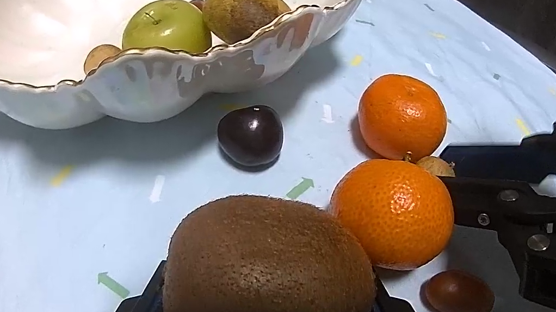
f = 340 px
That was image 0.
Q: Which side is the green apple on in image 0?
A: left
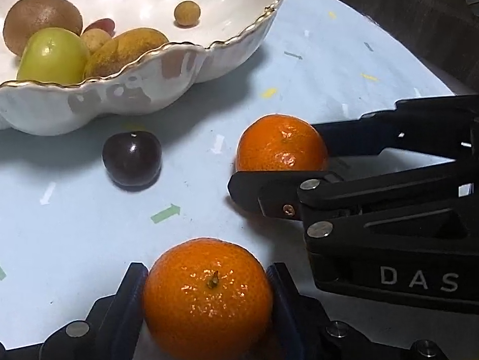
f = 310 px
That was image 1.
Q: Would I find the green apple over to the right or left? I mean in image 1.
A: left
